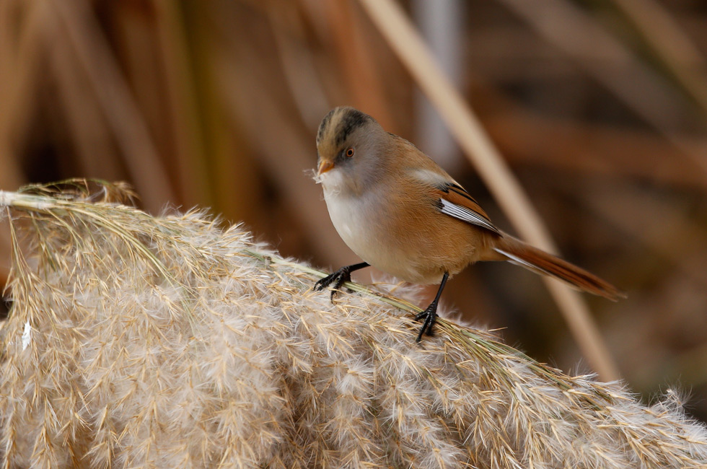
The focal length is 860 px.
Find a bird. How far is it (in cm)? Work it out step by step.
Position in the image: (413, 214)
Endpoints: (318, 158), (617, 299)
Apparent size = √((617 - 318)² + (299 - 158)²) = 331 px
Real size ≈ 13.3 cm
Depth = focal length · real size / apparent size = 860 · 13.3 / 331 = 34.6 cm
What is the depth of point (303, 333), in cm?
27.7
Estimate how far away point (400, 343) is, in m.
0.278
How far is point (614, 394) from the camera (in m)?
0.274
